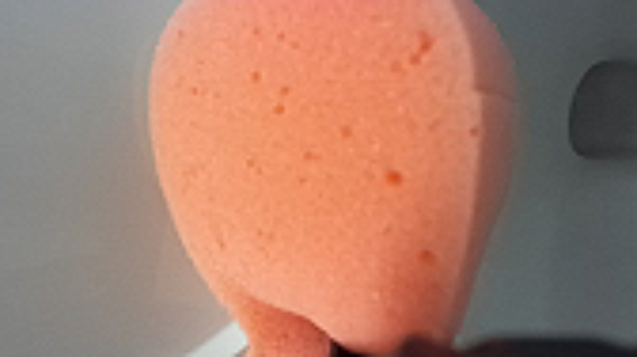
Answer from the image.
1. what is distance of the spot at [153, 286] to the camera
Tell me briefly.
7.0 inches or so.
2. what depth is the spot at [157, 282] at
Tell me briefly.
7.0 inches, roughly.
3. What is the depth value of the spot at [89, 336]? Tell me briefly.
Approximately 6.7 inches.
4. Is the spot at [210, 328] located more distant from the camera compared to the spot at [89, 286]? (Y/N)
Y
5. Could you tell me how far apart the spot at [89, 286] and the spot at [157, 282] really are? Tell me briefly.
1.3 inches
